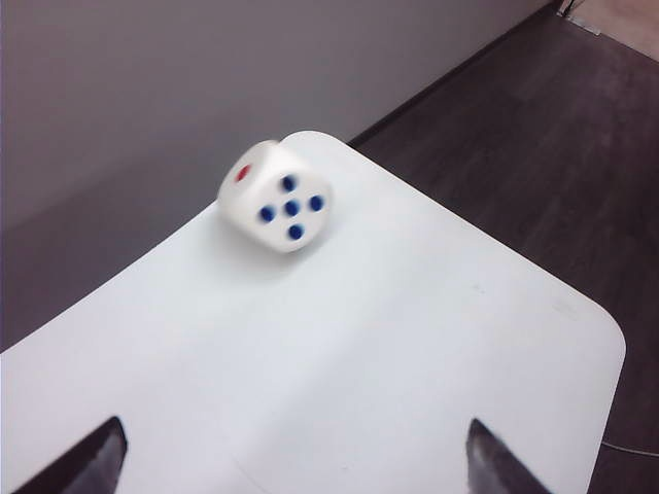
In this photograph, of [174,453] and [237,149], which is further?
[237,149]

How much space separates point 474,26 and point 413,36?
0.566 meters

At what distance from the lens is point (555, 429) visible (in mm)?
419

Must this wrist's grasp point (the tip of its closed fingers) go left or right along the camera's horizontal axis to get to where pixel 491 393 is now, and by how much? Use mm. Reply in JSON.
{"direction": "right", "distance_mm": 149}

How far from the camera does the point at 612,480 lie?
3.660 feet

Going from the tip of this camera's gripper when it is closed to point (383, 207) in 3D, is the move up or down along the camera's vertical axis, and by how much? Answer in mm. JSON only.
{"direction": "up", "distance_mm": 87}

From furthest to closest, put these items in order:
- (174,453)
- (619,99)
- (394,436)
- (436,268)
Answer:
(619,99), (436,268), (394,436), (174,453)

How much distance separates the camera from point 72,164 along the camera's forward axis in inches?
29.02

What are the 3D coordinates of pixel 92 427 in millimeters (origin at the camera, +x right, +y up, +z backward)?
(-180, -131, -344)

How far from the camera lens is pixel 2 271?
2.460 feet

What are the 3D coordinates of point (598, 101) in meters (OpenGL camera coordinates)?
(1.257, 0.710, -2.268)

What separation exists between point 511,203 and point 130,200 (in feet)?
4.101

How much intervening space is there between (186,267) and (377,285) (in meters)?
0.189

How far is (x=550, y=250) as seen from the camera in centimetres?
152.9

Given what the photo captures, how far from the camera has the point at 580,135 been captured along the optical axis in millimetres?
2030

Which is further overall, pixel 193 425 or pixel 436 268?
pixel 436 268

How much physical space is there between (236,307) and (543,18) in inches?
119.99

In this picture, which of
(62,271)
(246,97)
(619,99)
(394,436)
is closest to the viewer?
(394,436)

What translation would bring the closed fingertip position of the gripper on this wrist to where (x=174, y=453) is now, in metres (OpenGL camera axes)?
(-0.111, -0.113, -0.250)

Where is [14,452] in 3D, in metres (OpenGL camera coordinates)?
(-0.224, -0.141, -0.322)

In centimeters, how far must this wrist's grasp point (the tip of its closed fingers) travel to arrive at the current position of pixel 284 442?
29.5

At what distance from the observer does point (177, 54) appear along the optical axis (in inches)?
30.57

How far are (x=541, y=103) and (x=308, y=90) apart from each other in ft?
4.597

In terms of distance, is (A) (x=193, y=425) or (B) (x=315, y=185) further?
(B) (x=315, y=185)

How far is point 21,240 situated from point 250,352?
553 millimetres

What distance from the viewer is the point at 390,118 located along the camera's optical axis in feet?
5.690

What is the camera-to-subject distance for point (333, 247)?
50.1 centimetres
